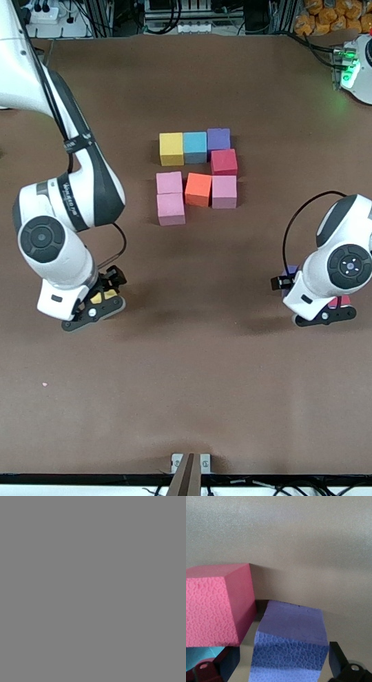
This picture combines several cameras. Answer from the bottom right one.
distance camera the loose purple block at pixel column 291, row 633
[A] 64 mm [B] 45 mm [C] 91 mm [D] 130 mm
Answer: [D] 130 mm
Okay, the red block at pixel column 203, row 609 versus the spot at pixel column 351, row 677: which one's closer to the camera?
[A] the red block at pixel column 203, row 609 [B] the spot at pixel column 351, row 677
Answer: [B] the spot at pixel column 351, row 677
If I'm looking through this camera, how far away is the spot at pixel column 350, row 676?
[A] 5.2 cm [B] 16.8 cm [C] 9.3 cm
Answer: [C] 9.3 cm
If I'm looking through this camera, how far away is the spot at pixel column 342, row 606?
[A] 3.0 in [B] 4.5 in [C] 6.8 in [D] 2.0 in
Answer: [C] 6.8 in
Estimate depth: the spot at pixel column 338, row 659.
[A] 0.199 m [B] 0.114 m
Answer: [B] 0.114 m
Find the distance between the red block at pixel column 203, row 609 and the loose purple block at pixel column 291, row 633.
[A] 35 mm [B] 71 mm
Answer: [B] 71 mm
